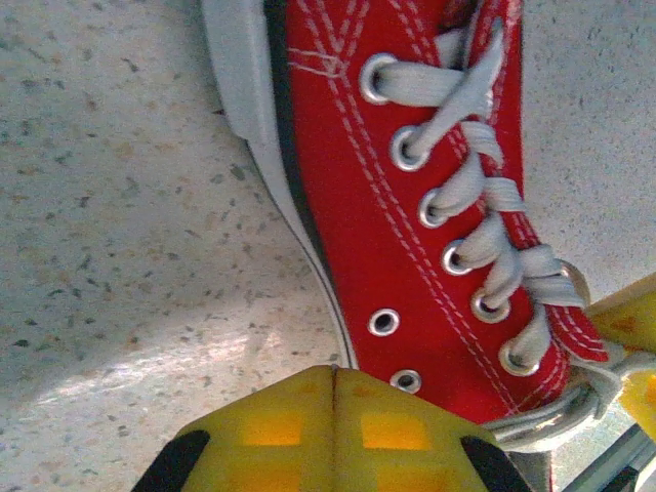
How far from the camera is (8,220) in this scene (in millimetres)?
82

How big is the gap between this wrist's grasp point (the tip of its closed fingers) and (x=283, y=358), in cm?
4.1

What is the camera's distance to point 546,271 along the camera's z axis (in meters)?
0.099

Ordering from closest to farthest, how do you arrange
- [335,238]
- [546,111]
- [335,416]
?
[335,416] < [335,238] < [546,111]

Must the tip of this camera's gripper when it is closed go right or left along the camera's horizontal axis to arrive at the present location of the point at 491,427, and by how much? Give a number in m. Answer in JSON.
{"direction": "right", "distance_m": 0.039}

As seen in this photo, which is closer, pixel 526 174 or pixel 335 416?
pixel 335 416

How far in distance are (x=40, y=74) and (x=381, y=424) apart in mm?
96

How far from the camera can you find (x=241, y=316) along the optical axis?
0.388 feet

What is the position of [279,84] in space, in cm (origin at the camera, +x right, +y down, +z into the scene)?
(-1.0, -3.1, 7.8)

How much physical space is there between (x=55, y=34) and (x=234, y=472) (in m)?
0.089

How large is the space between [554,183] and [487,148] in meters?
0.136

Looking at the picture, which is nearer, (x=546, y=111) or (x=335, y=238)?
(x=335, y=238)

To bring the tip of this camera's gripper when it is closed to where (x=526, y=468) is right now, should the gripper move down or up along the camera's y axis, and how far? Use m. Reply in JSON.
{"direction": "down", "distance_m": 0.023}

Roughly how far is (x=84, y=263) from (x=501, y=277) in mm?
98

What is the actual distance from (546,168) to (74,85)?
200 mm

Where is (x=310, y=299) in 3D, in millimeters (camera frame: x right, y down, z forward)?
(-6, 18, 131)

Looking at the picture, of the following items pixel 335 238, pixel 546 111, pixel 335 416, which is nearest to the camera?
pixel 335 416

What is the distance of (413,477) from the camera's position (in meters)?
0.059

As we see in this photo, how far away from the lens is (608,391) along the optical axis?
10.0cm

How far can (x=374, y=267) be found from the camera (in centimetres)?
9.4

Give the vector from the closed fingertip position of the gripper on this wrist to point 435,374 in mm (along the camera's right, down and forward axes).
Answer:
(28, 1, 15)

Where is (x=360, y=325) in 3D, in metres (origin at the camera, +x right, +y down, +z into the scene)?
(0.008, 0.020, 0.101)

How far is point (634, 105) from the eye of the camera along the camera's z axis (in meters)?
0.242

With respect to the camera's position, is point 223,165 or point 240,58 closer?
point 240,58

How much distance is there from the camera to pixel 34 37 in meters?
0.078

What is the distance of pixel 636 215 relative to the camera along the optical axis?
0.926 ft

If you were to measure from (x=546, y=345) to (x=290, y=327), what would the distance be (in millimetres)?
73
